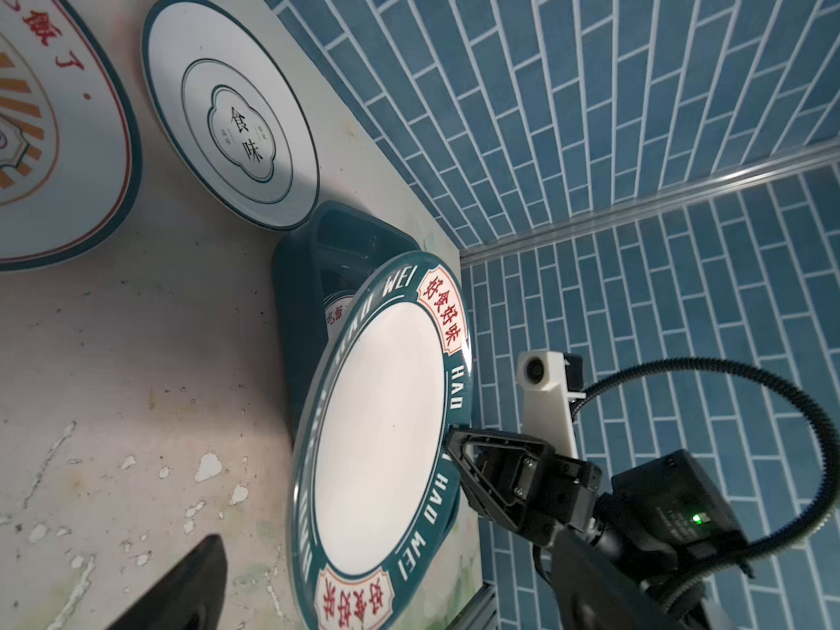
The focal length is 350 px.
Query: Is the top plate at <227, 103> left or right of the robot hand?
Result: Left.
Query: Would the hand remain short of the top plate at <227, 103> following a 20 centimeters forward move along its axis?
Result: Yes.
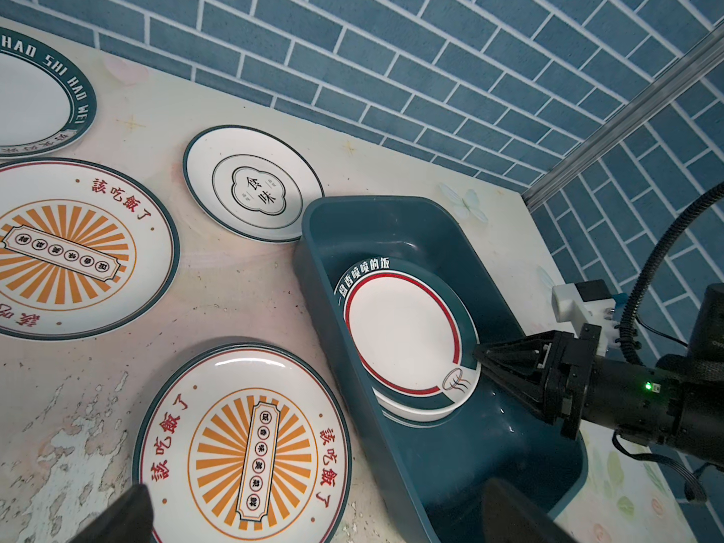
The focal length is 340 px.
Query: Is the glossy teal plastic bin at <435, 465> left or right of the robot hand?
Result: Right.
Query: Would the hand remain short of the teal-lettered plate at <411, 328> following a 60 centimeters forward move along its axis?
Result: No.
